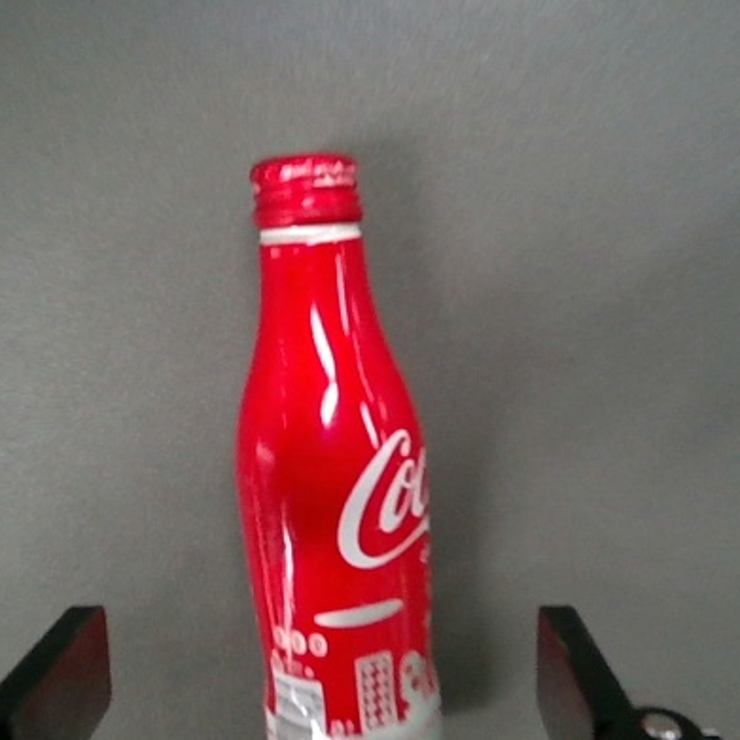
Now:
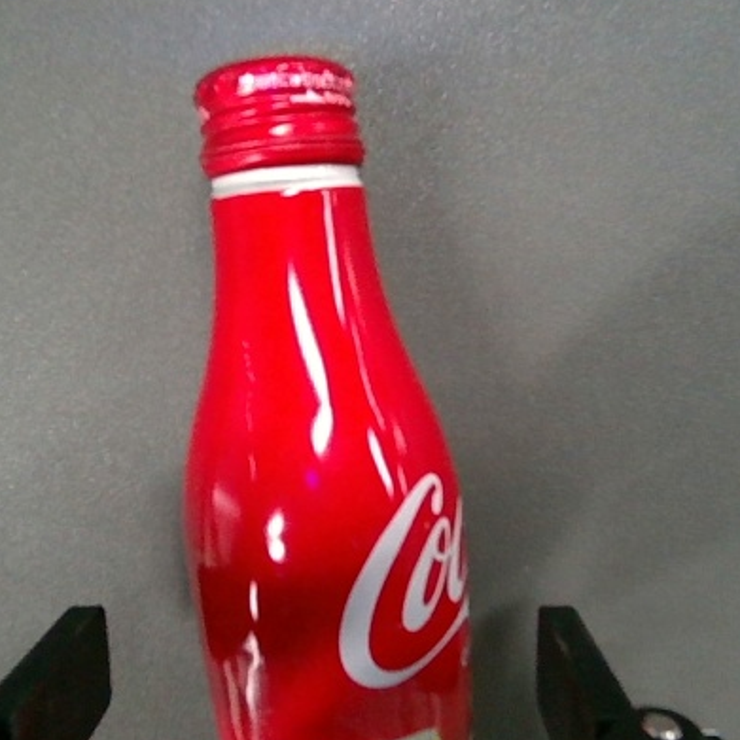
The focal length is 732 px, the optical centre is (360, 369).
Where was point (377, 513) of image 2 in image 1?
[364, 456]
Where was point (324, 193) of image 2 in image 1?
[335, 243]
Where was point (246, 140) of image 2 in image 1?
[284, 209]
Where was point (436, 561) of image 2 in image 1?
[404, 487]
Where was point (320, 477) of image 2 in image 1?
[329, 433]
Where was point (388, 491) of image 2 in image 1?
[374, 443]
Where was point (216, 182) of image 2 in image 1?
[263, 234]
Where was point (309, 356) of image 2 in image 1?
[322, 352]
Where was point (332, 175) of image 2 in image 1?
[340, 230]
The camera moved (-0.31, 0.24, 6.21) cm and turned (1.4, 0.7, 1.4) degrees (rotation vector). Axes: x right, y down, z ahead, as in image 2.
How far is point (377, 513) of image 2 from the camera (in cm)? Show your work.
Same point in image 1: (364, 456)
Lens distortion: small
With the camera's turn undone = (364, 456) rotated by (-1.4, -0.7, -1.4) degrees = (357, 474)
Disparity in y = 474 − 513 = -39 px
Pixels from centre = 474 − 369 = 105 px
Depth = (focal length × move down − pixels from centre × move ahead) ÷ disparity = (732 × 0.24 − 105 × 6.21) ÷ (-39) = (175.68 − 652.05) ÷ (-39) = -476.37 ÷ (-39) = 12.2 cm
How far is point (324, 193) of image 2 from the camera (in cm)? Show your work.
Same point in image 1: (335, 243)
Lens distortion: small
With the camera's turn undone = (335, 243) rotated by (-1.4, -0.7, -1.4) degrees = (323, 262)
Disparity in y = 262 − 193 = 69 px
Pixels from centre = 262 − 369 = -107 px
Depth = (focal length × move down − pixels from centre × move ahead) ÷ disparity = (732 × 0.24 − (-107) × 6.21) ÷ 69 = (175.68 − (-664.47)) ÷ 69 = 840.15 ÷ 69 = 12.2 cm
